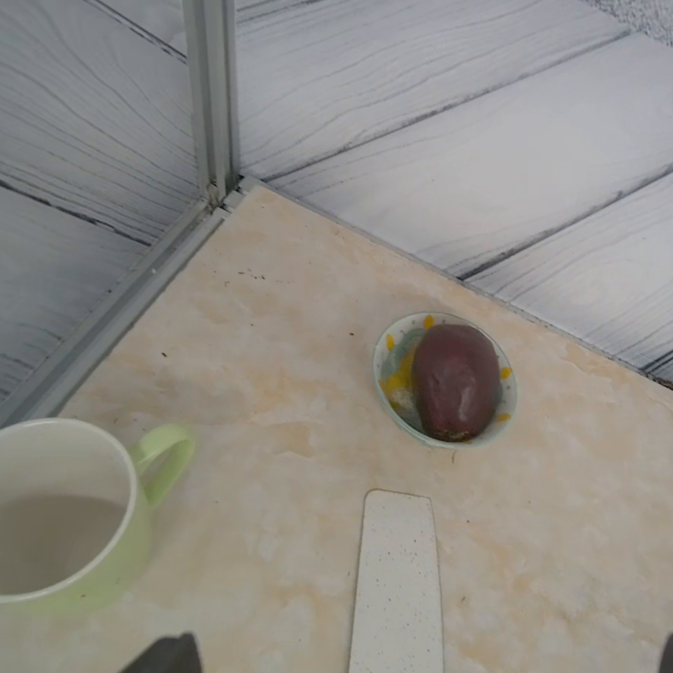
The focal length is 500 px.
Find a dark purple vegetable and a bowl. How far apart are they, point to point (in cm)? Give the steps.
Dark purple vegetable: at (454, 360), depth ≈ 37.0 cm
Bowl: at (395, 345), depth ≈ 40.7 cm
Difference in the image plane ≈ 4.6 cm
Depth difference = 40.7 − 37.0 = 3.7 cm
Straight-line distance = √(difference in the image plane² + depth difference²) = √(4.6² + 3.7²) = 5.9 cm
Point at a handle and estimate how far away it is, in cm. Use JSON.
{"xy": [169, 437], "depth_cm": 26.8}
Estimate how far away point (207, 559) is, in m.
0.325
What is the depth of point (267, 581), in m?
0.328
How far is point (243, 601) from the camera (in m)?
0.318
